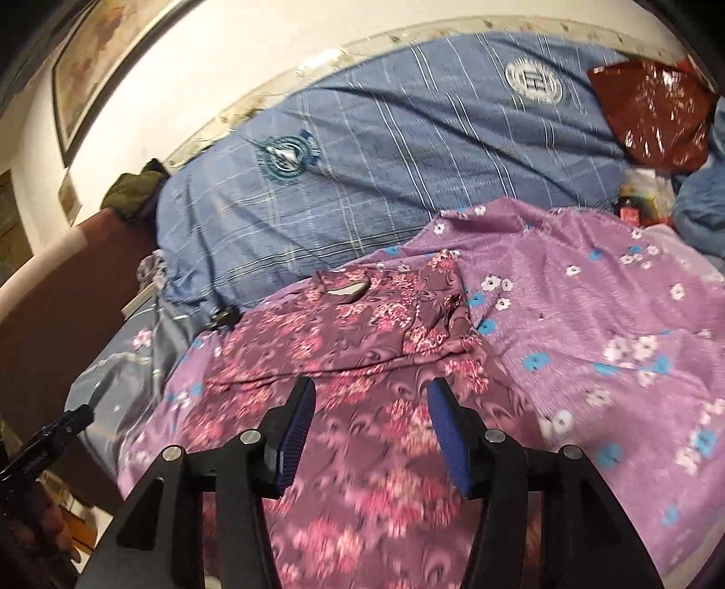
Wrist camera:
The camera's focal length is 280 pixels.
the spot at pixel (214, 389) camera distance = 359 mm
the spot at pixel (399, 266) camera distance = 470 mm
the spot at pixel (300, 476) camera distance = 214 mm
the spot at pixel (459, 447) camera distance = 74 mm
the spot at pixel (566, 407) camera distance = 170 mm
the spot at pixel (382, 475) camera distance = 191 mm
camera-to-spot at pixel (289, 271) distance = 548 mm
